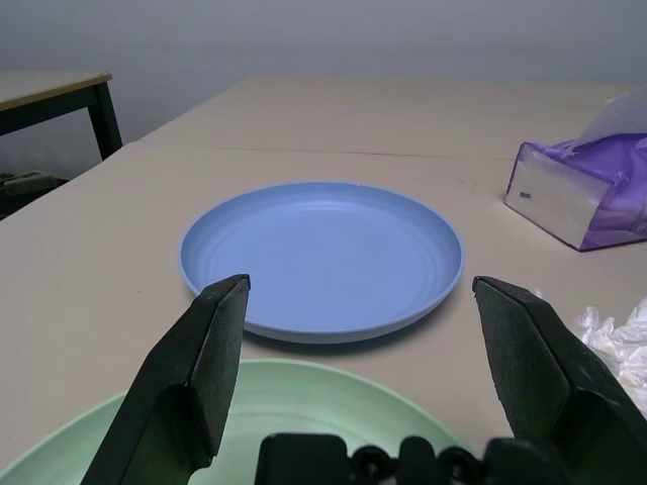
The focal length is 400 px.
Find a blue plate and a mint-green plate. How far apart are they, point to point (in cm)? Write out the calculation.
Blue plate: at (347, 262), depth ~ 27.8 cm
Mint-green plate: at (281, 394), depth ~ 18.7 cm
Offset in the image plane ~ 6.9 cm
Depth offset = 27.8 - 18.7 = 9.1 cm
Total distance = sqrt(offset in the image plane**2 + depth offset**2) = sqrt(6.9**2 + 9.1**2) = 11.4 cm
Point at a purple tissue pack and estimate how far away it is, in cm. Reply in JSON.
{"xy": [580, 187], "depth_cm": 29.1}
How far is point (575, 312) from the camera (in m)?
0.239
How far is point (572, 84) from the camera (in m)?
0.927
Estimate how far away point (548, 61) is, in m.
1.287
